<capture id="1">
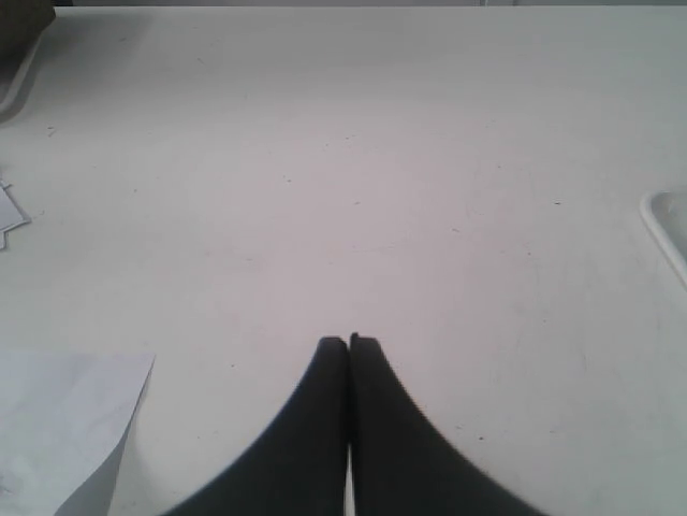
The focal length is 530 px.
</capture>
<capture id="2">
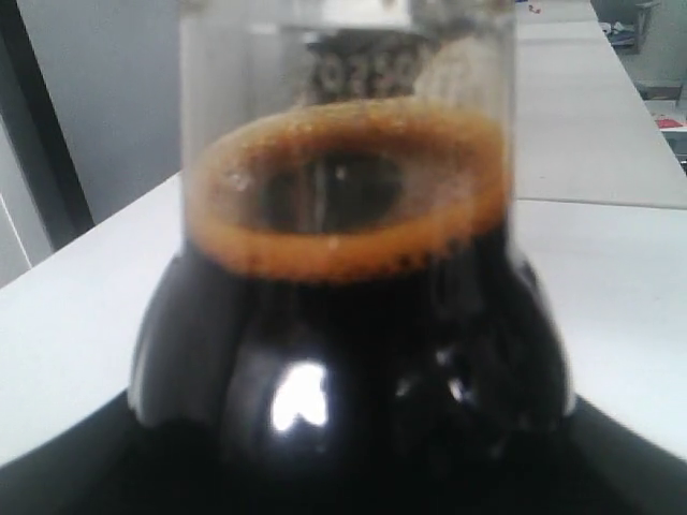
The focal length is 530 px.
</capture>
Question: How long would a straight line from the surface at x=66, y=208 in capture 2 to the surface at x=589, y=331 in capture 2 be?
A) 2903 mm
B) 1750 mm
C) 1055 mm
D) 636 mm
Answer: C)

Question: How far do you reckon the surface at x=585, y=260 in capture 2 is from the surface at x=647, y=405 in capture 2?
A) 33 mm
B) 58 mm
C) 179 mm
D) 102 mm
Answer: C)

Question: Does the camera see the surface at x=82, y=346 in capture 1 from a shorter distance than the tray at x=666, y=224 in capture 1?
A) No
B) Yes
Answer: B)

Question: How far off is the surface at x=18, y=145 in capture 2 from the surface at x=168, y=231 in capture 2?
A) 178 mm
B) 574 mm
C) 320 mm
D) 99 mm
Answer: B)

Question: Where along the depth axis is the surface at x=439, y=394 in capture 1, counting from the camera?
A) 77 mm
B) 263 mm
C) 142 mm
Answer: B)

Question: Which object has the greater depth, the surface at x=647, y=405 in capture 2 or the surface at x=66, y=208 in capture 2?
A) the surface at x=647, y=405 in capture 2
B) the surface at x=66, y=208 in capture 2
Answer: B)

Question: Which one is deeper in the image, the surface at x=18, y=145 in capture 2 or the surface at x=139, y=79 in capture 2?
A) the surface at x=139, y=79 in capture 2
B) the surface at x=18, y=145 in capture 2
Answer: A)

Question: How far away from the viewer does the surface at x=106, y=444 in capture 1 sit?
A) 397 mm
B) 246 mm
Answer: B)

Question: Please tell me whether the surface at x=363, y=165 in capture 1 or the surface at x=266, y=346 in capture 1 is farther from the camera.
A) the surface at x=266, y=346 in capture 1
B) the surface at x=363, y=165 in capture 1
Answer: B)

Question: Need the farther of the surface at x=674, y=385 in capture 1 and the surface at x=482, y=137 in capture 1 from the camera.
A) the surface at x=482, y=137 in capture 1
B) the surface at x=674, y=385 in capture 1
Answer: A)

